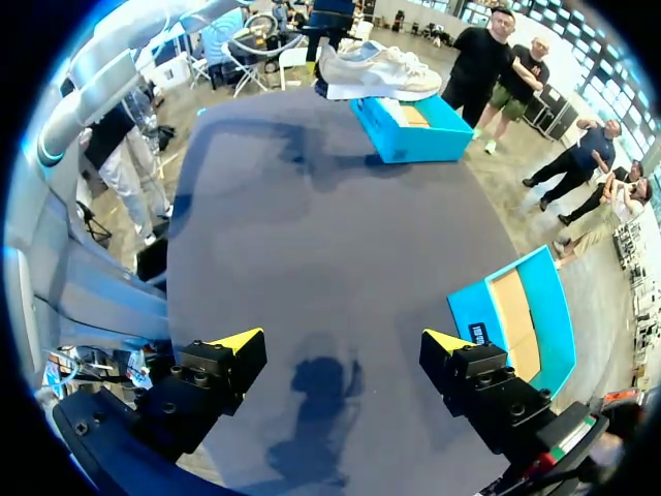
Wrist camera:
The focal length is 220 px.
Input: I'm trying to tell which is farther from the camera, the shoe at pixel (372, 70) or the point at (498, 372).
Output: shoe at pixel (372, 70)
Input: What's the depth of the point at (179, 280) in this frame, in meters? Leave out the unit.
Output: 0.407
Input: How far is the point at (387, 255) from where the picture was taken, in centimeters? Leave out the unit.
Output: 48.6
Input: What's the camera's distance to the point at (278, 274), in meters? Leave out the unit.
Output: 0.444
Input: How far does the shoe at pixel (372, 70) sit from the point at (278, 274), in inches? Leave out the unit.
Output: 17.9
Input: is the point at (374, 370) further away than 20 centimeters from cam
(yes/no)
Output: Yes
